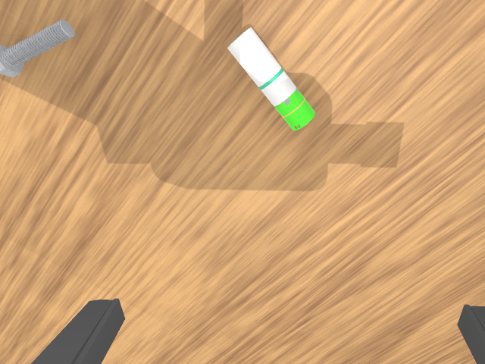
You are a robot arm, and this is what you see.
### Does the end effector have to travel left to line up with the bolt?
yep

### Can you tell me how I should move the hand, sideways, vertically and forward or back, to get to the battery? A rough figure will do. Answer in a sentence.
You'd move 1 centimeter to the left, 5 centimeters up and 9 centimeters forward.

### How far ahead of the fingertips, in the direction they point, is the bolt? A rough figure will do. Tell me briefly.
The bolt: 9 centimeters.

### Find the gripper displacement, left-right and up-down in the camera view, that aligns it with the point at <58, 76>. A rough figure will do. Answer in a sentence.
It needs 12 centimeters to the left and 5 centimeters up.

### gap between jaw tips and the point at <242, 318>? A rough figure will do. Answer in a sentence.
It's 17 centimeters.

